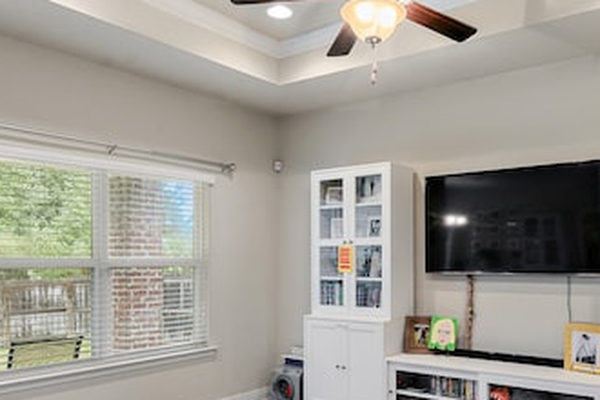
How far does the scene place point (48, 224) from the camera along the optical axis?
13.5 ft

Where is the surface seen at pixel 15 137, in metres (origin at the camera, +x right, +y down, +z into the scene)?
(-1.78, -0.38, 3.93)

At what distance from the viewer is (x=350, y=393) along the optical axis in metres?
4.32

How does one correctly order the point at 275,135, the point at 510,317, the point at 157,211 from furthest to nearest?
the point at 275,135, the point at 157,211, the point at 510,317

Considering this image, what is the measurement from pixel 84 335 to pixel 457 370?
2676 mm

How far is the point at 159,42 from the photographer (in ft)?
12.9

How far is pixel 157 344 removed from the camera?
15.2 feet

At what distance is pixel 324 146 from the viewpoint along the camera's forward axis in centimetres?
529

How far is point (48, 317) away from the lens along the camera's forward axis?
4.07 m

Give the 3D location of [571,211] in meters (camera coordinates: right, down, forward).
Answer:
(1.84, 0.08, 3.58)

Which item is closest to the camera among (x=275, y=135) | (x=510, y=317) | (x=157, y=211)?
(x=510, y=317)

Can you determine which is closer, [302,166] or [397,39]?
[397,39]

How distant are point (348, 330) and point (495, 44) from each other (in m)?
2.37

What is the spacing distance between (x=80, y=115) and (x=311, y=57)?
5.62 feet

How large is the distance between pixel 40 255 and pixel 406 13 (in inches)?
115

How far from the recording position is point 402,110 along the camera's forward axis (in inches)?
186

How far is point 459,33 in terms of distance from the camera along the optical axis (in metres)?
2.83

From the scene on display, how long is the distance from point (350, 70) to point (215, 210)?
1.73 m

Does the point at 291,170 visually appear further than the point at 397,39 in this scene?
Yes

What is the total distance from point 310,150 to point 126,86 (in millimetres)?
1680

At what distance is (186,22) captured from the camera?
161 inches

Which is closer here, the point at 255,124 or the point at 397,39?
the point at 397,39

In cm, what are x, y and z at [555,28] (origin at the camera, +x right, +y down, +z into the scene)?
(156, -105, 331)
